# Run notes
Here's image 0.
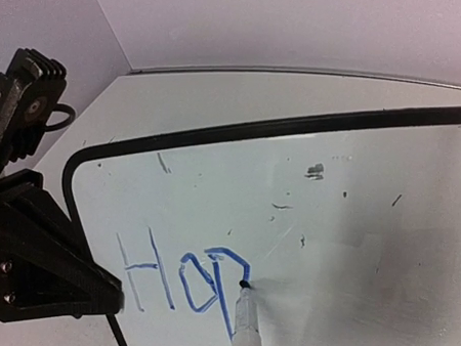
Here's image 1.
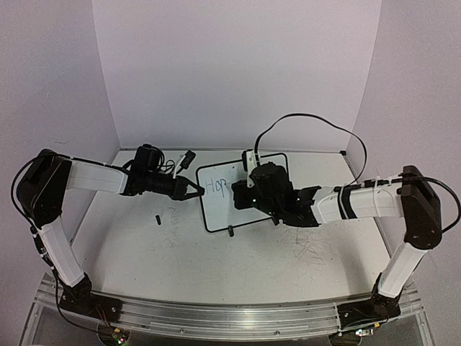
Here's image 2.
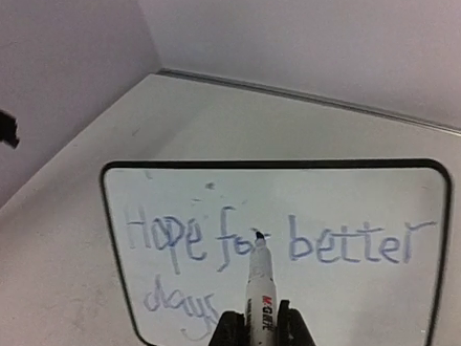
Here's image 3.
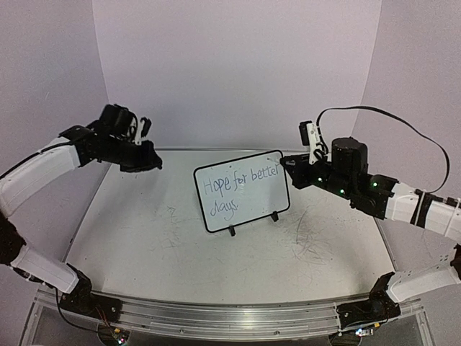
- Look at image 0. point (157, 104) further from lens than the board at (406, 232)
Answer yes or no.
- yes
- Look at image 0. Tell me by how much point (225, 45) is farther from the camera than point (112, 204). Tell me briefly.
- by 46.8 centimeters
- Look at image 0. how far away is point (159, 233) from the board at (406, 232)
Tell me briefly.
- It's about 9.4 centimeters.
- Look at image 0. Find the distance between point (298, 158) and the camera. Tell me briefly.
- It's 11.4 centimeters away.
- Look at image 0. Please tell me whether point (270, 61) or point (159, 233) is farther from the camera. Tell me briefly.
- That's point (270, 61).
